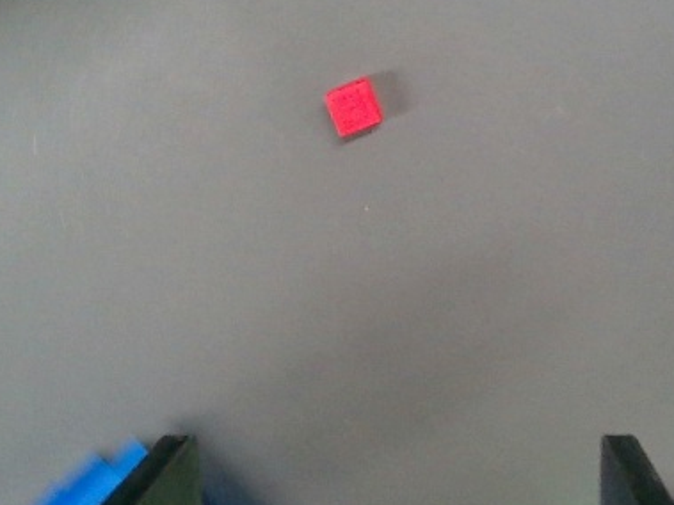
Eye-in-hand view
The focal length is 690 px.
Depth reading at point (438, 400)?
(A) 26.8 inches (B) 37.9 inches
A
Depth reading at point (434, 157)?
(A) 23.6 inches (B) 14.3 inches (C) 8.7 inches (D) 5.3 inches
A
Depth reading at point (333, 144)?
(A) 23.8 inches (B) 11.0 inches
A
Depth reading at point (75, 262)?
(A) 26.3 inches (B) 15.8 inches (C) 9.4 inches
A
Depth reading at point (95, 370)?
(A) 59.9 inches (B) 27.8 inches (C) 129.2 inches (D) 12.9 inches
B
